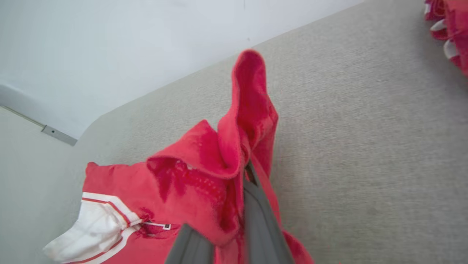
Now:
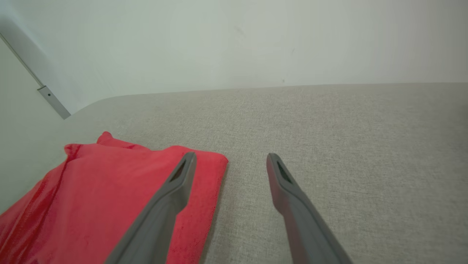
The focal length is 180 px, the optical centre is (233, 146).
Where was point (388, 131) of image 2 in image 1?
[318, 82]
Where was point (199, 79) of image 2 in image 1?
[168, 69]
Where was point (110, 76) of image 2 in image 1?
[93, 95]
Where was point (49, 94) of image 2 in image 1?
[53, 131]
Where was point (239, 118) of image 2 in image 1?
[193, 110]
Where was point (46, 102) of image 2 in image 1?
[53, 138]
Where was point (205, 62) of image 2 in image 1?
[166, 51]
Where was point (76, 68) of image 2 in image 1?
[63, 98]
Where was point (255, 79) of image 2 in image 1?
[219, 49]
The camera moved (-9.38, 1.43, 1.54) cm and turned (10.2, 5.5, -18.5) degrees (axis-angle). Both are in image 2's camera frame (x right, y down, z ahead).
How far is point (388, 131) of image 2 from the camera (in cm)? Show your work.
Match in image 1: (318, 82)
Lens distortion: too large to triangulate
Estimated depth: about 20.6 cm
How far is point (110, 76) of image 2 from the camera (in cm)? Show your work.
Match in image 1: (93, 95)
Lens distortion: small
With the camera's turn undone = (93, 95) rotated by (-10.2, -5.5, 18.5) degrees = (92, 81)
Disparity in x = 92 - 110 = -18 px
Pixels from centre = 92 - 233 = -141 px
Depth = (focal length * move right - pixels from centre * move ahead) / disparity = (180 * (-9.38) - (-141) * 1.54) / (-18) = (-1688.4 - (-217.14)) / (-18) = -1471.26 / (-18) = 81.7 cm
